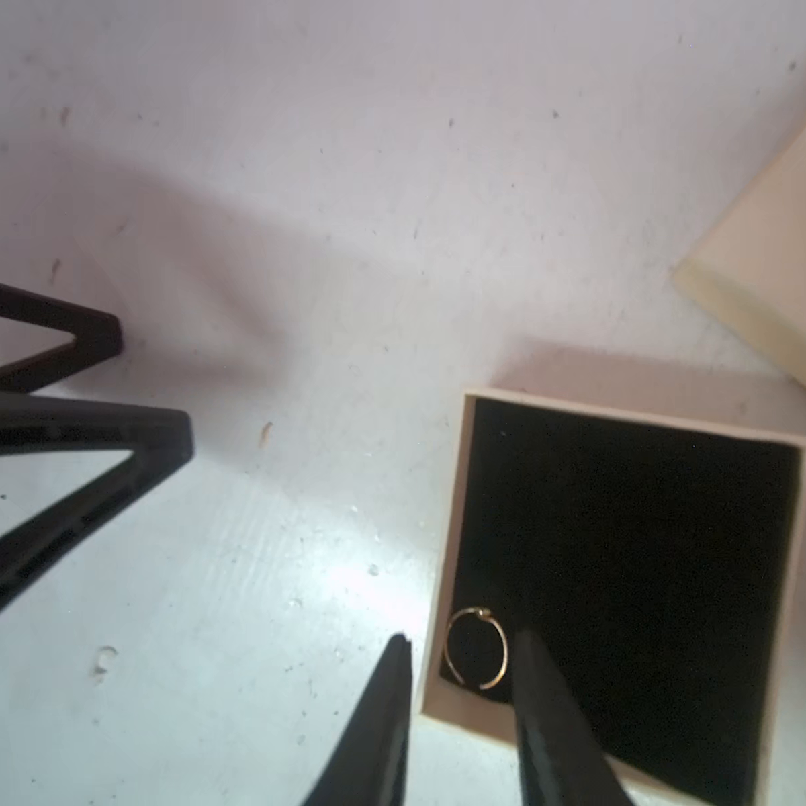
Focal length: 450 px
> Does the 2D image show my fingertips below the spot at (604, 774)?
No.
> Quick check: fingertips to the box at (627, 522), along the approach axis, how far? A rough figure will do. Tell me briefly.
The box at (627, 522) is 0.03m ahead.
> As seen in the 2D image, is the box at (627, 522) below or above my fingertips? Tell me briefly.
The box at (627, 522) appears above the fingertips in the 2D image.
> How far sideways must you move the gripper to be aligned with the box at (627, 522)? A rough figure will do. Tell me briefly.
0.04m to the right, more or less.
